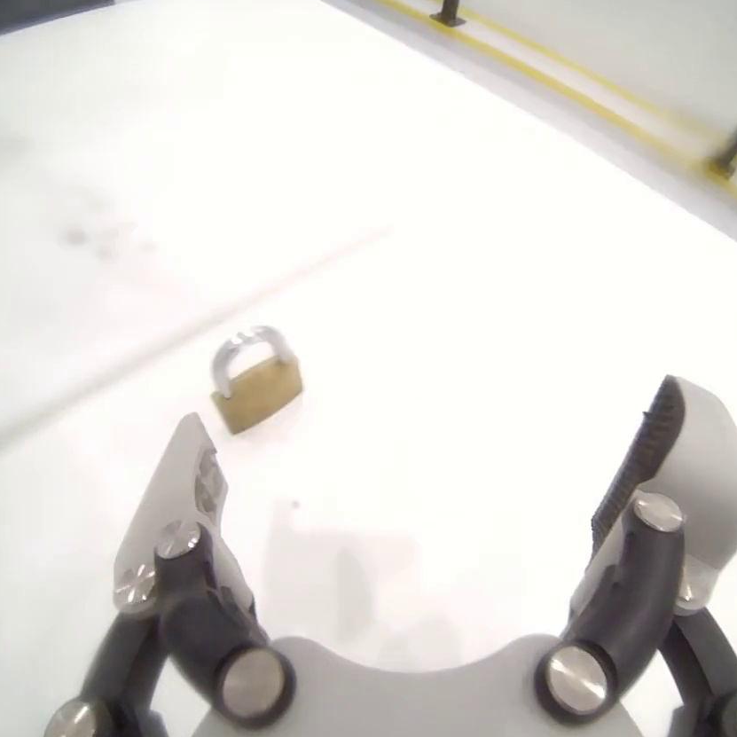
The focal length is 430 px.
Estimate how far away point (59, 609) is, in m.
0.177
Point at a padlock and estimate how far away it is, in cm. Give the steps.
Pixel: (259, 381)
Edges: (213, 399), (293, 351)
Size in the image = sqrt((293 - 213)^2 + (399 - 351)^2) = 93 px
Physical size ≈ 4.4 cm
Depth = focal length * physical size / size in the image = 430 * 4.4 / 93 = 20.3 cm
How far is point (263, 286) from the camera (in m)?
0.276
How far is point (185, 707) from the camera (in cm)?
16.9
